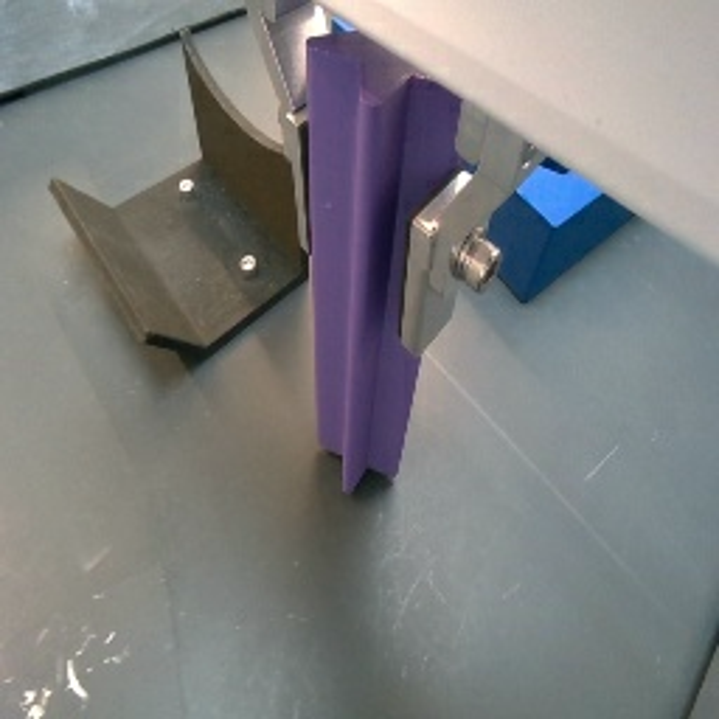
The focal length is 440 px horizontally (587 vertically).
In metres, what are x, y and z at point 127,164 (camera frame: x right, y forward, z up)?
(-0.170, 0.330, 0.111)

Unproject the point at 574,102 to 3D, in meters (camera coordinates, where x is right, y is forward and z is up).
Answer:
(0.033, 0.065, 0.029)

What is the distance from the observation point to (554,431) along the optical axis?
0.802ft

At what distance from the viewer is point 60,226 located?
0.30 metres

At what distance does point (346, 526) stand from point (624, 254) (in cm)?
25.6

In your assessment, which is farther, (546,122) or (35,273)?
(35,273)

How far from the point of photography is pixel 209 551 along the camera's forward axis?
8.03 inches

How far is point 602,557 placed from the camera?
213 mm

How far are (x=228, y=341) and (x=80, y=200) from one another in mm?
113

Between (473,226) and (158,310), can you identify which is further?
(158,310)

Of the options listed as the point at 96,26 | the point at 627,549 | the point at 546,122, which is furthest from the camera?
the point at 96,26

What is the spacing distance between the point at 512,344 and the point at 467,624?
0.433ft

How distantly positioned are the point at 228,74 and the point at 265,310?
22.1 cm

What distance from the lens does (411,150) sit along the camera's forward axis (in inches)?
4.93

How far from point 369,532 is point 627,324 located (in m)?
0.20

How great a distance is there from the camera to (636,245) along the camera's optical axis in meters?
0.32

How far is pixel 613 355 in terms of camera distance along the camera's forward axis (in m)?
0.27

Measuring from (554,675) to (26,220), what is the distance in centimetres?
37.2

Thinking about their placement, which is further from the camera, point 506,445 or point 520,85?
point 506,445

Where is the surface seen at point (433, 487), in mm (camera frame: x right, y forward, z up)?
(43, 226, -50)

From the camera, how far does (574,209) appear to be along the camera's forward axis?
0.26 metres

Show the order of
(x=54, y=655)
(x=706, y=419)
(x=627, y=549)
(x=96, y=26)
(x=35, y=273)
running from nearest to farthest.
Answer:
(x=54, y=655) < (x=627, y=549) < (x=706, y=419) < (x=35, y=273) < (x=96, y=26)

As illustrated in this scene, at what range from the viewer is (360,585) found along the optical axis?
7.92 inches
